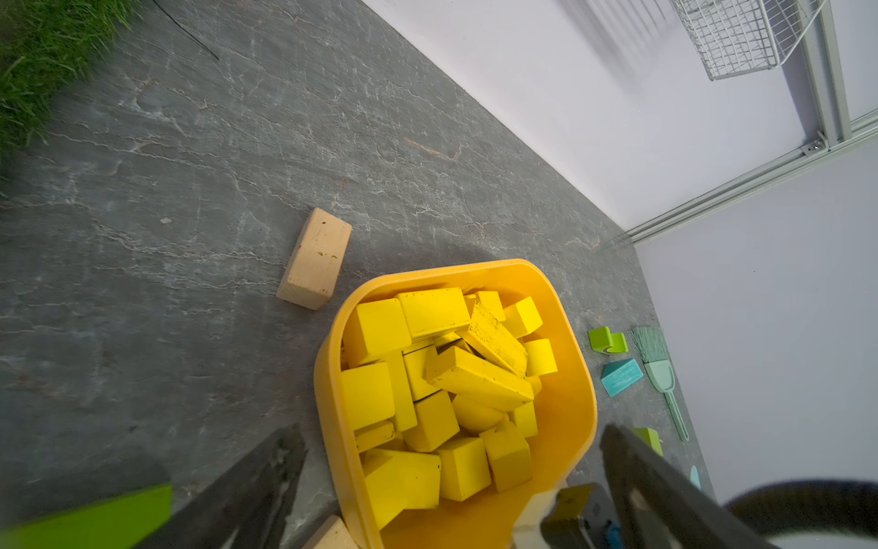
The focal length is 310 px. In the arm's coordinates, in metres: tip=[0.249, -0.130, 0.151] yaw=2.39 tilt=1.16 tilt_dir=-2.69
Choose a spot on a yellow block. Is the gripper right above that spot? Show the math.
Yellow block: pixel (464, 458)
Spot straight below the gripper: (341, 455)
Offset right in the image: about 0.106 m
Offset up in the image: about 0.002 m
Image right, in the arm's axes = (cos(yaw), sin(yaw)) = (cos(2.39), sin(2.39)) = (-0.731, 0.683)
Image up, in the arm's axes = (-sin(yaw), cos(yaw)) = (-0.683, -0.731)
Move = offset right * image right + offset up * image up = 0.106 * (-0.731, 0.683) + 0.002 * (-0.683, -0.731) = (-0.079, 0.071) m
Goal = tip + move = (0.249, -0.130) + (-0.079, 0.071) = (0.170, -0.059) m
Length of the move = sqrt((-0.079)^2 + 0.071^2) = 0.106 m
Lined up (within 0.02 m)? 0.106 >= 0.02, so no
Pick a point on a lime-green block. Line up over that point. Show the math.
Lime-green block: pixel (108, 524)
Spot straight below the gripper: (341, 455)
Offset right in the image: about -0.072 m
Offset up in the image: about -0.022 m
Image right, in the arm's axes = (cos(yaw), sin(yaw)) = (cos(2.39), sin(2.39)) = (-0.731, 0.683)
Image up, in the arm's axes = (-sin(yaw), cos(yaw)) = (-0.683, -0.731)
Move = offset right * image right + offset up * image up = -0.072 * (-0.731, 0.683) + (-0.022) * (-0.683, -0.731) = (0.068, -0.033) m
Goal = tip + move = (0.249, -0.130) + (0.068, -0.033) = (0.317, -0.163) m
Length of the move = sqrt(0.068^2 + (-0.033)^2) = 0.076 m
Lined up already (within 0.02 m)? 0.076 >= 0.02, so no
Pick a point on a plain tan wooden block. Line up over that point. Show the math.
Plain tan wooden block: pixel (309, 279)
Spot straight below the gripper: (341, 455)
Offset right in the image: about -0.024 m
Offset up in the image: about 0.095 m
Image right, in the arm's axes = (cos(yaw), sin(yaw)) = (cos(2.39), sin(2.39)) = (-0.731, 0.683)
Image up, in the arm's axes = (-sin(yaw), cos(yaw)) = (-0.683, -0.731)
Move = offset right * image right + offset up * image up = -0.024 * (-0.731, 0.683) + 0.095 * (-0.683, -0.731) = (-0.047, -0.086) m
Goal = tip + move = (0.249, -0.130) + (-0.047, -0.086) = (0.202, -0.216) m
Length of the move = sqrt((-0.047)^2 + (-0.086)^2) = 0.098 m
Lined up already (within 0.02 m)? 0.098 >= 0.02, so no
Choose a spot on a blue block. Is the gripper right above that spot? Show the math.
Blue block: pixel (623, 374)
Spot straight below the gripper: (341, 455)
Offset right in the image: about 0.419 m
Offset up in the image: about 0.108 m
Image right, in the arm's axes = (cos(yaw), sin(yaw)) = (cos(2.39), sin(2.39)) = (-0.731, 0.683)
Image up, in the arm's axes = (-sin(yaw), cos(yaw)) = (-0.683, -0.731)
Move = offset right * image right + offset up * image up = 0.419 * (-0.731, 0.683) + 0.108 * (-0.683, -0.731) = (-0.380, 0.207) m
Goal = tip + move = (0.249, -0.130) + (-0.380, 0.207) = (-0.131, 0.077) m
Length of the move = sqrt((-0.380)^2 + 0.207^2) = 0.433 m
Lined up (within 0.02 m)? 0.433 >= 0.02, so no
